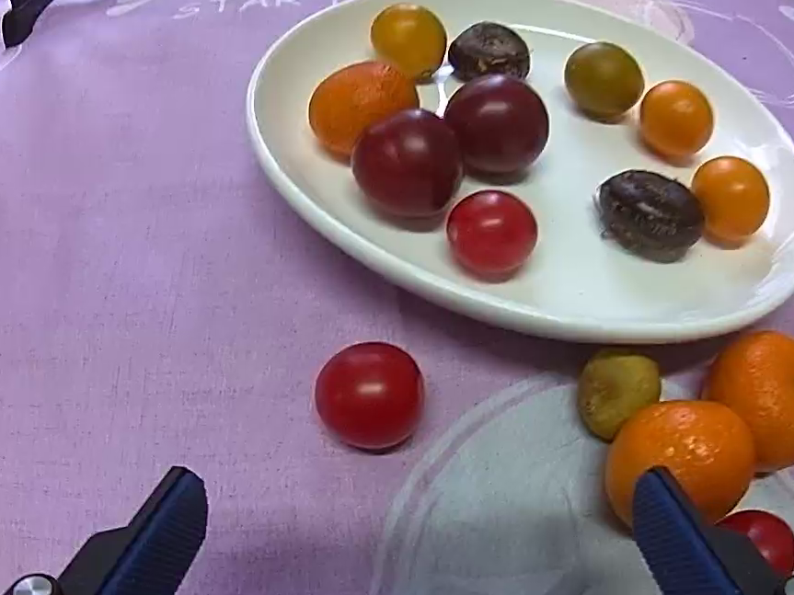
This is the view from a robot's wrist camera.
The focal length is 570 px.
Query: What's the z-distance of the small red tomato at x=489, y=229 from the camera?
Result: 17.8 cm.
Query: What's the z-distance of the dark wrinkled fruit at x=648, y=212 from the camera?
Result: 19.4 cm.
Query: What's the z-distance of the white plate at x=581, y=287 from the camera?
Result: 19.6 cm.
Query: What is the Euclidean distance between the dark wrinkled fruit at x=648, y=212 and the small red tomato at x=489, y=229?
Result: 6.5 cm.
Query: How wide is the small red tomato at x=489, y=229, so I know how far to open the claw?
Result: 2.9 cm.
